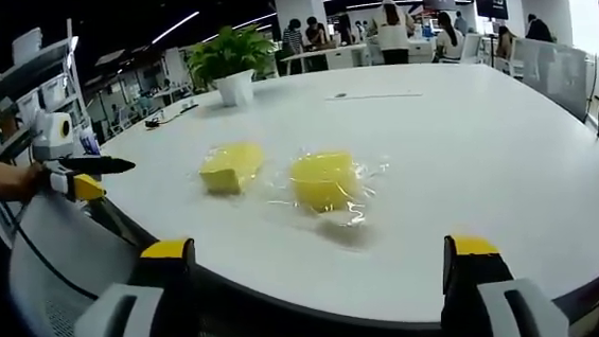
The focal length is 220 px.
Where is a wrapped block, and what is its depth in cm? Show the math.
Pixel: (324, 179)
Edge pixels: (291, 186), (358, 177)
Size in pixels = sqrt((358 - 291)^2 + (186 - 177)^2) = 68 px
Physical size ≈ 7.9 cm
Distance from the camera = focal length * physical size / size in pixels = 220 * 7.9 / 68 = 25.6 cm
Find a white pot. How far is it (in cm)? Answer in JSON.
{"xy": [235, 89], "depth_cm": 82.9}
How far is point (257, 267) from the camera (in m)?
0.192
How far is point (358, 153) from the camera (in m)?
0.359
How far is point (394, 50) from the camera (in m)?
2.460
